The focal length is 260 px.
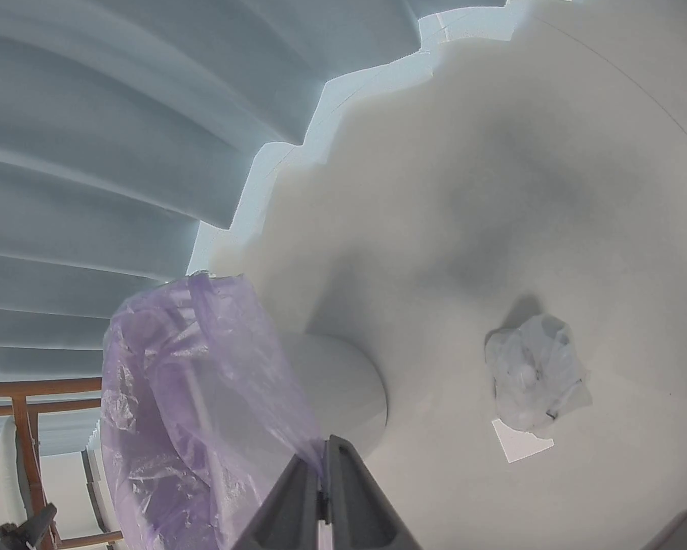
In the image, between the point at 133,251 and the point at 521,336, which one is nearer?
the point at 521,336

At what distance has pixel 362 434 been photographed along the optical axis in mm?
257

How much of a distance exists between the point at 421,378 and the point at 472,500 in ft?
0.513

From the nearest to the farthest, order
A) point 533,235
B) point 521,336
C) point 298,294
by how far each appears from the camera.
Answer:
point 521,336 → point 533,235 → point 298,294

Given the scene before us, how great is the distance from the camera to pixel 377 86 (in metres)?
0.378

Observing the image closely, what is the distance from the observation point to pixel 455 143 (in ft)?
0.980

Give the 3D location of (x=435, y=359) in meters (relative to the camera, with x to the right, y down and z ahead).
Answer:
(0.103, 0.090, 0.272)

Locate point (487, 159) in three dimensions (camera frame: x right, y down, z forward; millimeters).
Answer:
(165, -136, 275)

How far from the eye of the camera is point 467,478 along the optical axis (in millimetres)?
221

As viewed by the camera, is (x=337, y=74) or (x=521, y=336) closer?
(x=521, y=336)

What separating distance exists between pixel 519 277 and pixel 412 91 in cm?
29.5

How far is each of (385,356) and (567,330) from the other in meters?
0.197

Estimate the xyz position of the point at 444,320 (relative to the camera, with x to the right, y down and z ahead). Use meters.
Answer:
(0.111, 0.047, 0.276)

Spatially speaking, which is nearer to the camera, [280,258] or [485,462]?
[485,462]

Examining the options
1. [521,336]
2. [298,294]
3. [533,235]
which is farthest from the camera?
[298,294]

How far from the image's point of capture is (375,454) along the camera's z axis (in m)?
0.283

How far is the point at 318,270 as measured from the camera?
37.7cm

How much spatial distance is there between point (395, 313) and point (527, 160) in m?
0.232

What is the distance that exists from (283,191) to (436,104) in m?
0.273

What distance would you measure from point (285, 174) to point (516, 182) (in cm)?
35.5

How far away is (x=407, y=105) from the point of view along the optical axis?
34.3 cm

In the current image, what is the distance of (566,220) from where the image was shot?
0.222m

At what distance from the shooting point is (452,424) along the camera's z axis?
0.246m
